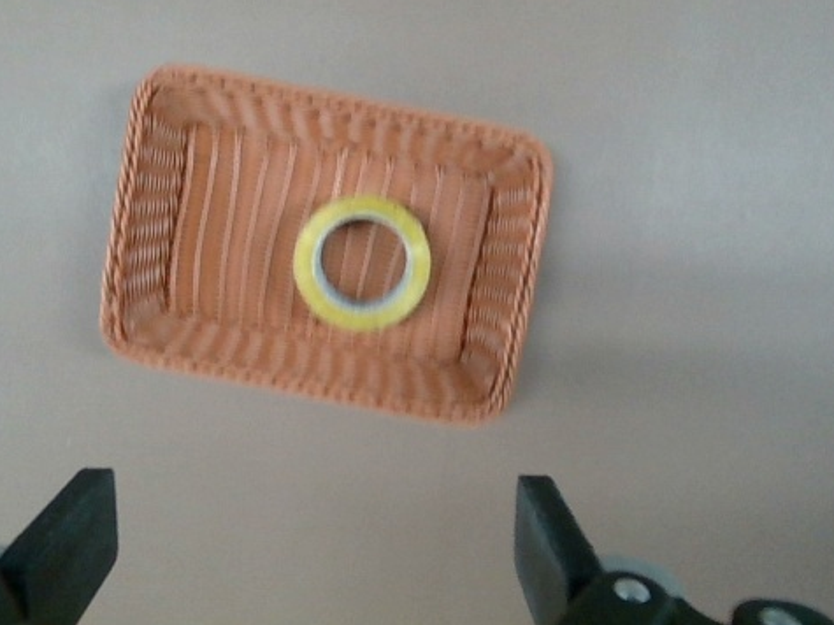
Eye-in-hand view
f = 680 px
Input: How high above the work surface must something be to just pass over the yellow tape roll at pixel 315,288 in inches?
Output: 1.2
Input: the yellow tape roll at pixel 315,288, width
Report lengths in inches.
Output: 4.5
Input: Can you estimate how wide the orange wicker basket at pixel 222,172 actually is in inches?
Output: 13.6
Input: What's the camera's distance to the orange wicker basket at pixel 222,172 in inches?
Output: 23.9
